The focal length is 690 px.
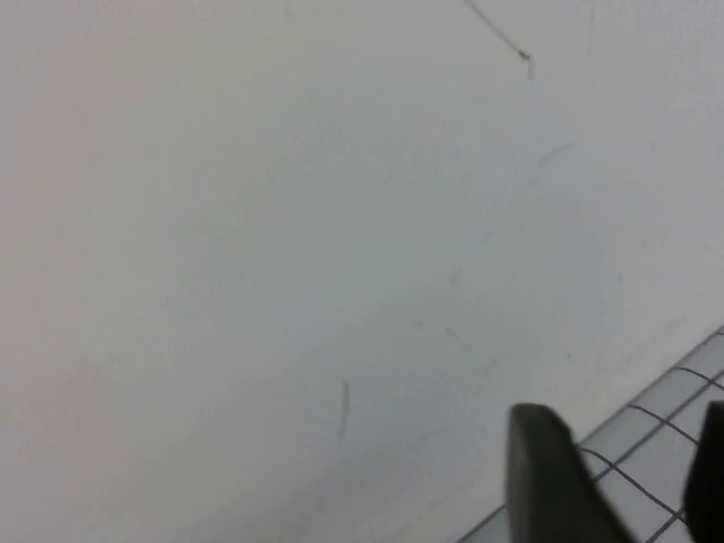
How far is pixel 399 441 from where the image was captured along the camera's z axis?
13.36 inches

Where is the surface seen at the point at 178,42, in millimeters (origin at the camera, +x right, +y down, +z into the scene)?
(-54, -68, 201)

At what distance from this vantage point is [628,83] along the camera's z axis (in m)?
0.34

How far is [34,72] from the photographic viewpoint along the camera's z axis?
0.18 meters

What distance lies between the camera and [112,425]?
0.24 meters

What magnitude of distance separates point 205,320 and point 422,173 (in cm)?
10.3

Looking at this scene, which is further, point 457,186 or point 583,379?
point 583,379

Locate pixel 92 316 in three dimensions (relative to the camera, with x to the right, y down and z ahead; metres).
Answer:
(-0.087, 0.012, 0.222)

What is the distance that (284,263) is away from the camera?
0.25 metres

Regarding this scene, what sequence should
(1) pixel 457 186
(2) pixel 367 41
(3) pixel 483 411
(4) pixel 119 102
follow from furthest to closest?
1. (3) pixel 483 411
2. (1) pixel 457 186
3. (2) pixel 367 41
4. (4) pixel 119 102

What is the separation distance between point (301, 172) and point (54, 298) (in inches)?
3.52

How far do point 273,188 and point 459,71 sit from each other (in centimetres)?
8.9

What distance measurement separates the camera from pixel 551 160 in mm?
321

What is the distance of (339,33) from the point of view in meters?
0.23

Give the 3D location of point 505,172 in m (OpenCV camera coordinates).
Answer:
(0.062, -0.047, 0.306)

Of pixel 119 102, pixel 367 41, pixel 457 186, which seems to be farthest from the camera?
pixel 457 186

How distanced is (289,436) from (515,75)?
178 millimetres

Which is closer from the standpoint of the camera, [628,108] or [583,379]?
[628,108]

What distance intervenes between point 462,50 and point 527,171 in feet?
0.24

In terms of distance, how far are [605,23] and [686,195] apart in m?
0.14

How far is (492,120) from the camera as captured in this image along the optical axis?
0.29m

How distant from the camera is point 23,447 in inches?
9.00
